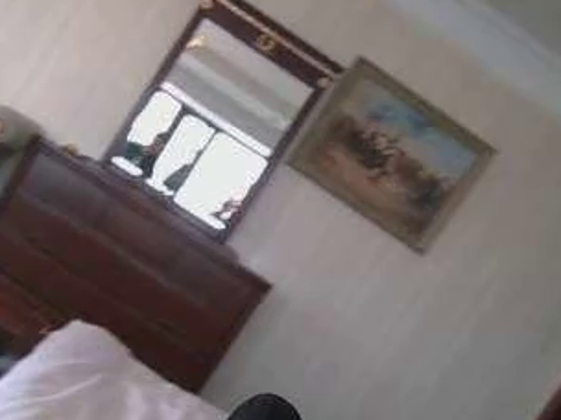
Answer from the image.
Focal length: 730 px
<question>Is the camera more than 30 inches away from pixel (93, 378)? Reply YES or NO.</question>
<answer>YES</answer>
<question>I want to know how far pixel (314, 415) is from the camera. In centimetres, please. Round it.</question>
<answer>348</answer>
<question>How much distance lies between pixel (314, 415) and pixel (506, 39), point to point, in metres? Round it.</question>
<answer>1.96</answer>
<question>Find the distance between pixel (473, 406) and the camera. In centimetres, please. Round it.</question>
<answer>358</answer>
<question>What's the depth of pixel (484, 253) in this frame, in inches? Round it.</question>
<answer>141</answer>
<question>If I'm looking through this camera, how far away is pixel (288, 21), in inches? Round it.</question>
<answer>135</answer>
